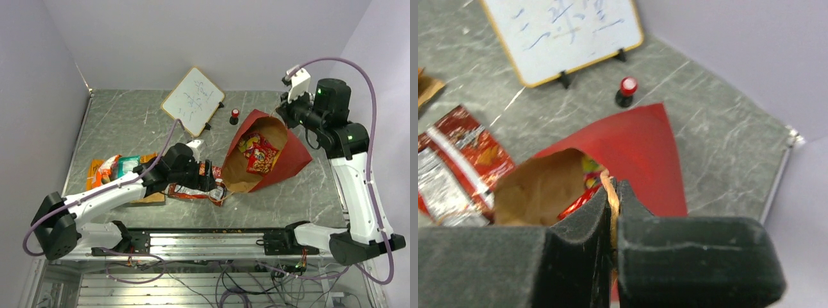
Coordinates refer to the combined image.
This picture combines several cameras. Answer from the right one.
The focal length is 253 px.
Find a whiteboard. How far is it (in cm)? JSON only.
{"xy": [565, 32], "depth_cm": 52.1}
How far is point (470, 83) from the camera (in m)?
0.52
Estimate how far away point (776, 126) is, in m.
0.65
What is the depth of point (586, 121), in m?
0.55
